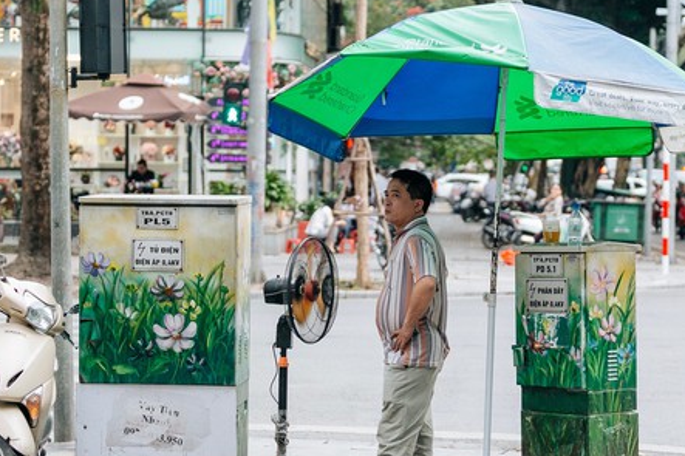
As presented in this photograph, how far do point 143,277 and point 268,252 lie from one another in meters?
21.9

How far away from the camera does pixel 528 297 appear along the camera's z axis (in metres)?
7.57

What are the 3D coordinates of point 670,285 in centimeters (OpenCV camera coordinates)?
(523, 91, 2584)

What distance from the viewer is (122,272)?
792 centimetres

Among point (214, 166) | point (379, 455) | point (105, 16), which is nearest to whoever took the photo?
point (379, 455)

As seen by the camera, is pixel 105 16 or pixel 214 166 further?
pixel 214 166

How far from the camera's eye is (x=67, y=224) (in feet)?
32.1

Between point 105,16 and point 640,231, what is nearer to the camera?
point 105,16

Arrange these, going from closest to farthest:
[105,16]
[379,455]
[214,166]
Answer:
[379,455]
[105,16]
[214,166]

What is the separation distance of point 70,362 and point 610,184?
3819 cm

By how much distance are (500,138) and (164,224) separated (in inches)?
66.7

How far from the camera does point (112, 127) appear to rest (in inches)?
1310

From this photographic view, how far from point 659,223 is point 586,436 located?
3735cm

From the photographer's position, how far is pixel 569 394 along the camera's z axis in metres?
7.45

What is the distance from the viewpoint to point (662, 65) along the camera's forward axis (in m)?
7.59

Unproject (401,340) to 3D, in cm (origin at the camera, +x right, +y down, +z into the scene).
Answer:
(26, 51, 728)

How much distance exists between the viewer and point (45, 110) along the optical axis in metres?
22.4

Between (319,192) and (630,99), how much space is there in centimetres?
4161

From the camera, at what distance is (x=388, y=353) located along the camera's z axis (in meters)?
7.39

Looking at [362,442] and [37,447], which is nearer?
[37,447]

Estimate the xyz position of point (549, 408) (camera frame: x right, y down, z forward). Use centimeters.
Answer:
(96, 84, 752)

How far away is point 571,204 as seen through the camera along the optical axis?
1408 inches

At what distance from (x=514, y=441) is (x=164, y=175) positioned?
2350 centimetres
